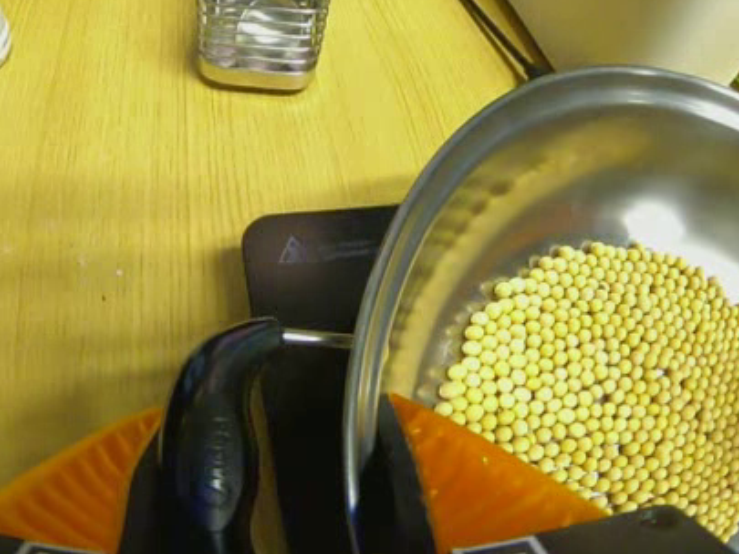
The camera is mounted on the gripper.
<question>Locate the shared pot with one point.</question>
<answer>645,277</answer>
